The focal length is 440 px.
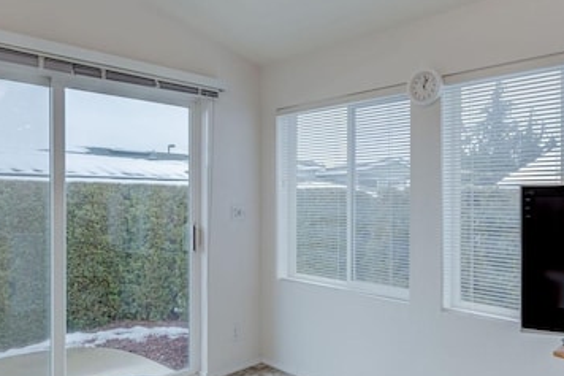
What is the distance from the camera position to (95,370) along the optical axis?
2935mm

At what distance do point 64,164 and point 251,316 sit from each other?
71.7 inches

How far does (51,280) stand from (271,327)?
167cm

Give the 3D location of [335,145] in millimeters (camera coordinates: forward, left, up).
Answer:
(3233, -398, 309)

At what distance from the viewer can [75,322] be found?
2866 mm

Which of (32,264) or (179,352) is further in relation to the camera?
(179,352)

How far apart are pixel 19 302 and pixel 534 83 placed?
3117 mm

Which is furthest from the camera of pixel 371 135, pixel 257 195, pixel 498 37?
pixel 257 195

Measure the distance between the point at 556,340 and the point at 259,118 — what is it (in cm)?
261

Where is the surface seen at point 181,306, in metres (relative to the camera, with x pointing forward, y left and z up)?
(3.36, 0.75, -0.90)

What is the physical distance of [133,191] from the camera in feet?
10.2

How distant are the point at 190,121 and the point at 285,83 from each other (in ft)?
2.61

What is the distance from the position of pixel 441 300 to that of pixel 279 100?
1954mm

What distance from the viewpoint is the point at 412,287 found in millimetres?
2647

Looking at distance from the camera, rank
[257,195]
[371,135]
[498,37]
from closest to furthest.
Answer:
[498,37], [371,135], [257,195]

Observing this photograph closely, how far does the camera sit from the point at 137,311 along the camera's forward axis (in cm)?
312

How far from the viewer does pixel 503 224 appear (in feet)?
7.59

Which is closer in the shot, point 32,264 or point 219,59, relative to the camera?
point 32,264

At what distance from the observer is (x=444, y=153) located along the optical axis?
8.35 ft

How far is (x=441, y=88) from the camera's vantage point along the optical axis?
2.52 metres

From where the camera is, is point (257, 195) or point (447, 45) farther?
point (257, 195)

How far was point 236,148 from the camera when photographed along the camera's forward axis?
3.57 m

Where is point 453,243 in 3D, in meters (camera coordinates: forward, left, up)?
(2.52, -1.01, -0.33)
